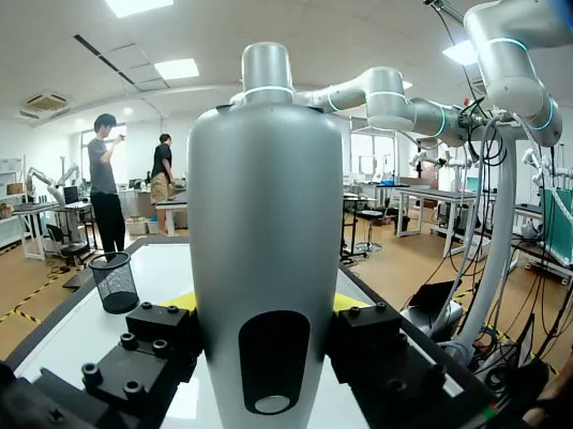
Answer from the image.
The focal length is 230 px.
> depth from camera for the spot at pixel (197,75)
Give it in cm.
291.1 centimetres
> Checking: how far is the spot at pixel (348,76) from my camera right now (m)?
3.226 metres
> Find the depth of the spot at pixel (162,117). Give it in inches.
176.9 inches
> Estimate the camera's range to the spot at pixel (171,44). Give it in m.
1.862 metres
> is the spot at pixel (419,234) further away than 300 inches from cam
no
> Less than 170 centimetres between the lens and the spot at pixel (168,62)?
no
